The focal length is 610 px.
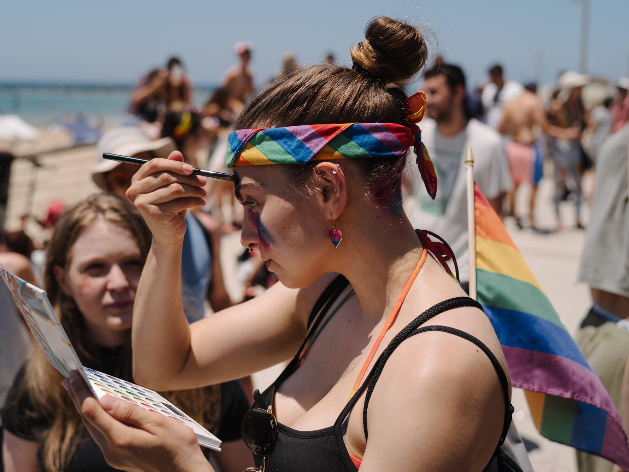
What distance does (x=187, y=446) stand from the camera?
1.31 meters

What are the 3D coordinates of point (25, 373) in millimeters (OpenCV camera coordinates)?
(-1027, 488, 2167)

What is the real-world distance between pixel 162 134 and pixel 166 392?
2454 mm

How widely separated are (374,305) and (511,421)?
0.40 metres

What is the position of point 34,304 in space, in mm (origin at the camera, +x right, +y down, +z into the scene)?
(-571, 139, 1239)

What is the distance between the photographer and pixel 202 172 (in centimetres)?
148

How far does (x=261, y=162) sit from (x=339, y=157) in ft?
0.59

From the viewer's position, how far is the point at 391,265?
1.43 meters

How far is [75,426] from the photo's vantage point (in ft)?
6.60

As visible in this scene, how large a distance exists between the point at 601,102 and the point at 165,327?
51.5ft

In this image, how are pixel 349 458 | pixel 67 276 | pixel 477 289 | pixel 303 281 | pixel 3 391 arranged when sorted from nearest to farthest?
pixel 349 458 → pixel 303 281 → pixel 477 289 → pixel 67 276 → pixel 3 391

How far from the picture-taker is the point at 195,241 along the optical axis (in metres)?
3.11

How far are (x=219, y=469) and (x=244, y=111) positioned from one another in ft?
4.09

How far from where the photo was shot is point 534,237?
8.87 metres

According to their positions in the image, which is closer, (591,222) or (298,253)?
(298,253)

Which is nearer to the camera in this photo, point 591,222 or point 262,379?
point 591,222

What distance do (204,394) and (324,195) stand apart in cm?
105

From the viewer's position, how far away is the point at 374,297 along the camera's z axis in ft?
4.79

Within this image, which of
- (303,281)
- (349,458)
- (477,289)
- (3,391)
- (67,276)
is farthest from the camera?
(3,391)

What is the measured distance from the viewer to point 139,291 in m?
1.69

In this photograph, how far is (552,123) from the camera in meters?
11.0

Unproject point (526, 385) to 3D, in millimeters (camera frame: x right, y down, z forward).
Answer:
(595, 419, 1690)
